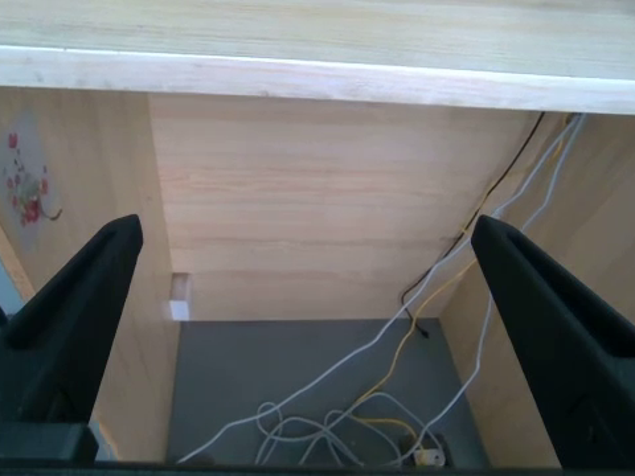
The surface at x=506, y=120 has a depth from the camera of 82 centimeters.
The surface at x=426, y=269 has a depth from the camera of 110 centimeters.
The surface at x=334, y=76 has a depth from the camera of 22 centimeters.
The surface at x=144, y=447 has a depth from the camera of 72 centimeters.
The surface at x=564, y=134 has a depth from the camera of 80 centimeters.
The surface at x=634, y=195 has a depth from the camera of 71 centimeters.
